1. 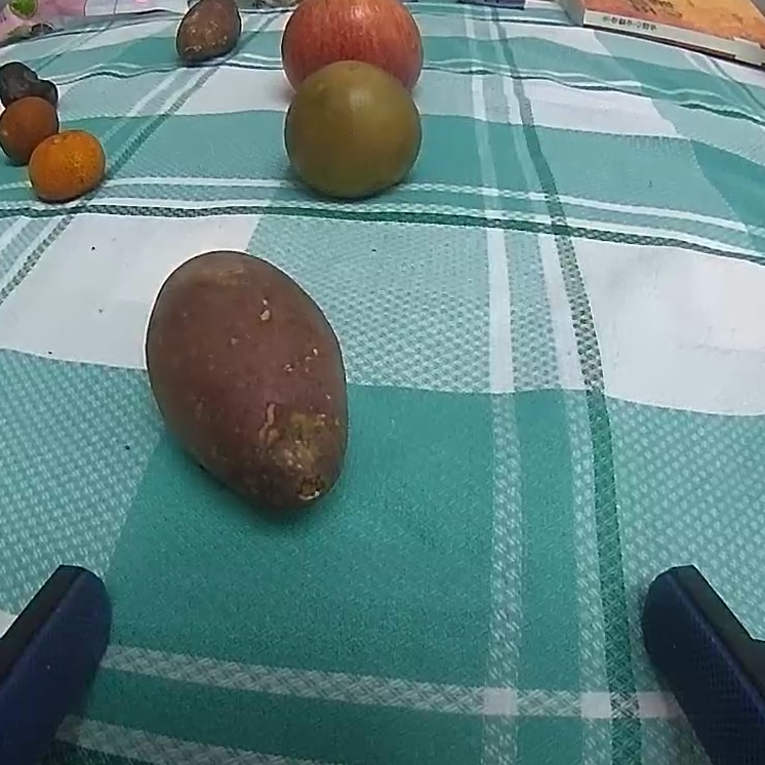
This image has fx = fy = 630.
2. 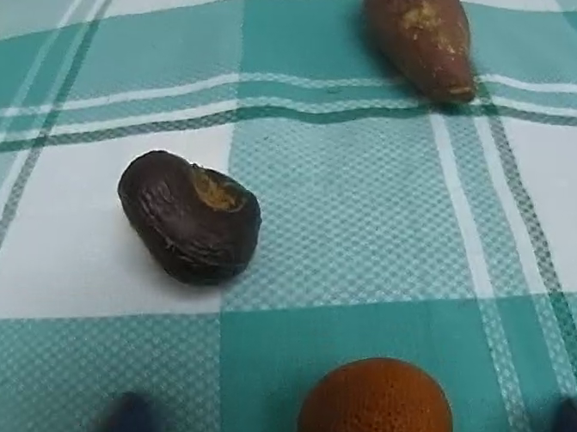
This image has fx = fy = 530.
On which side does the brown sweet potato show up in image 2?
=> Right.
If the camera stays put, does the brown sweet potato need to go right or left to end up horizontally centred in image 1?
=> Right.
